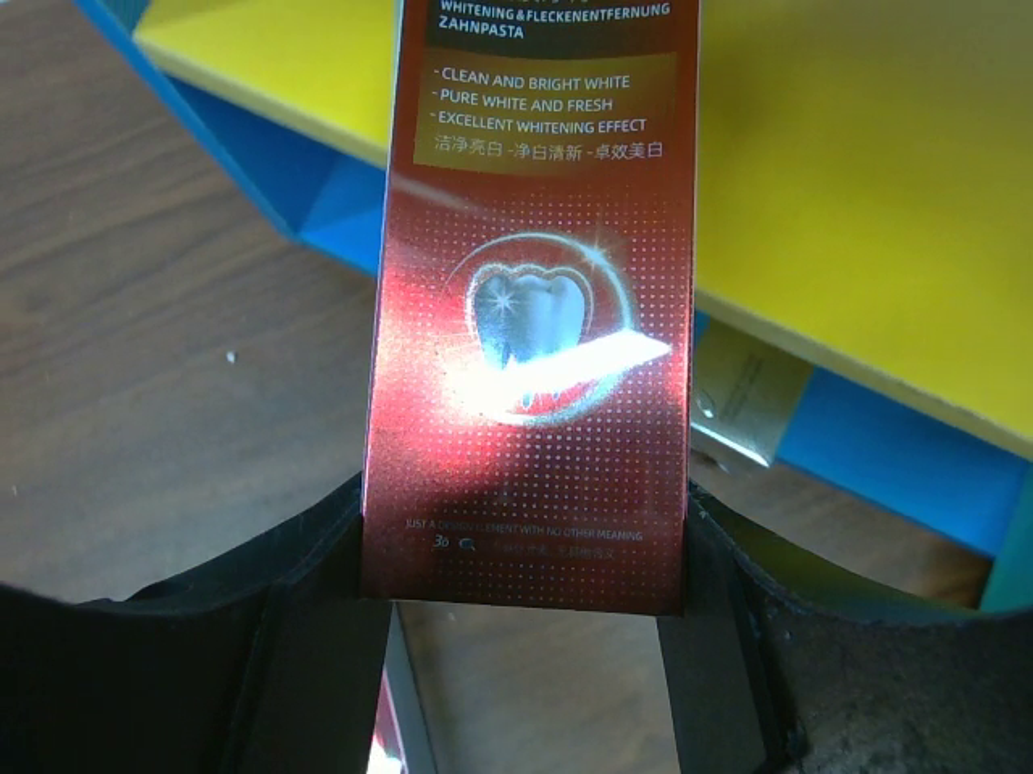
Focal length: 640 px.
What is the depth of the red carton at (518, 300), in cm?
11.6
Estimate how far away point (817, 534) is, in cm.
29.0
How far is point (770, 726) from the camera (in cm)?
6.9
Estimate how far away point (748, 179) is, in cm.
16.1
